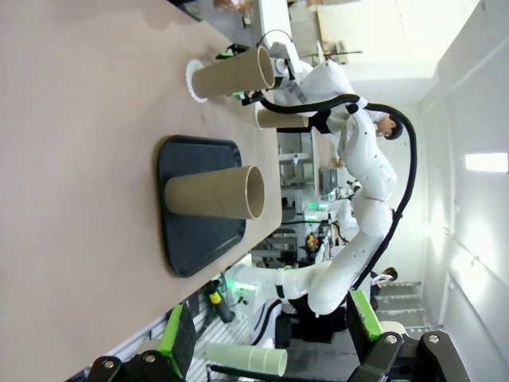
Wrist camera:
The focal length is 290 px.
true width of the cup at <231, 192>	7.1 cm.
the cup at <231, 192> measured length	17.2 cm.
